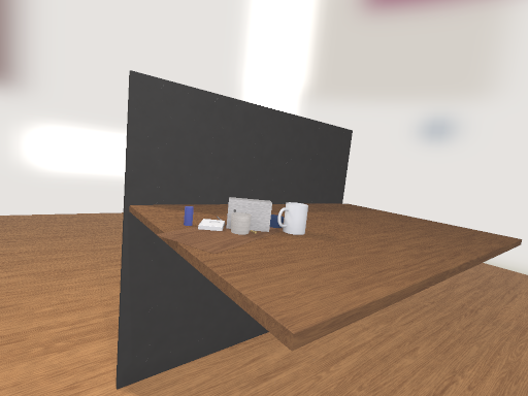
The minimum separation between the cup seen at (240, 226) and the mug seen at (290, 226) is 9 cm.
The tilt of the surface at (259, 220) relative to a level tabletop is 90°.
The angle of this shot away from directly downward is 83°.
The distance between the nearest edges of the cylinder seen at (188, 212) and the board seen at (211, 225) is 3 cm.
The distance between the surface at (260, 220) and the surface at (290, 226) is 10 cm.
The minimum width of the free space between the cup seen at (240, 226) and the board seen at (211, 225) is 3 cm.
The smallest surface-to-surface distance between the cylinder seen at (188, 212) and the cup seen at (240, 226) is 13 cm.
